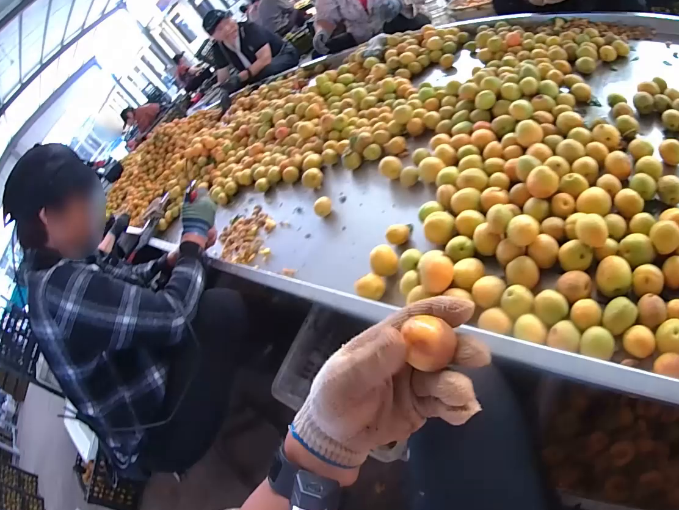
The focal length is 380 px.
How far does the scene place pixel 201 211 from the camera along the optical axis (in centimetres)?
80.9

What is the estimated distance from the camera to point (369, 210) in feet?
2.441

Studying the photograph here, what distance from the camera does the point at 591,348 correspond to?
13.12 inches

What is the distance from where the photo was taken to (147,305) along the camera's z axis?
0.637 meters

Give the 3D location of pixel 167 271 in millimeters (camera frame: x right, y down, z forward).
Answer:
(-446, 30, 886)

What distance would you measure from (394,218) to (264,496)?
1.752 ft

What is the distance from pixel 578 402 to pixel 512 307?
0.296m

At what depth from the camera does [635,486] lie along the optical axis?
1.150 feet

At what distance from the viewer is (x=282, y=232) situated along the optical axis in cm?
88.3

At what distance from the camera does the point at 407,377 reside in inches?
10.35

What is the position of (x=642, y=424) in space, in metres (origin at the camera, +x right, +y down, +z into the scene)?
(0.495, 0.278, 0.421)

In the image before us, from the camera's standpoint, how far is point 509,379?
0.385m

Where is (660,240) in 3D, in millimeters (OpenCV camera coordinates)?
(387, -32, 334)

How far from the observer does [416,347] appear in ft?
0.746
